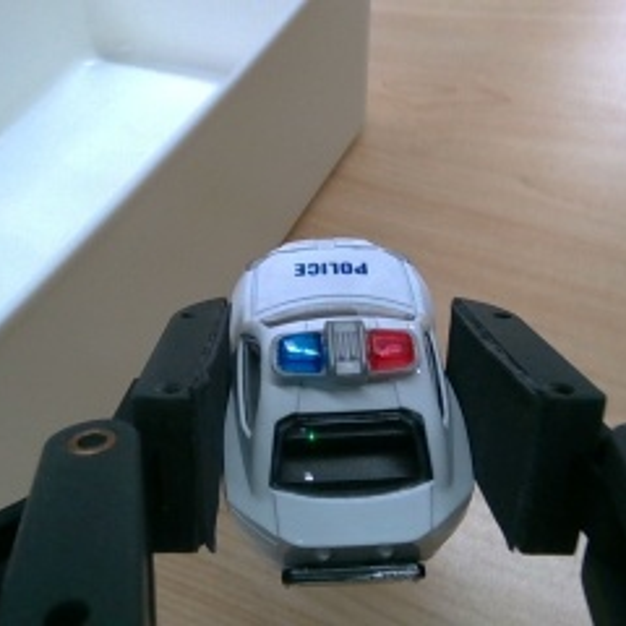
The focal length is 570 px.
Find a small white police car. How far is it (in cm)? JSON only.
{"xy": [348, 465], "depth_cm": 7.7}
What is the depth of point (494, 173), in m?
0.238
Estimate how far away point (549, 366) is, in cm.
7.4
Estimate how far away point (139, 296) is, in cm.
15.2
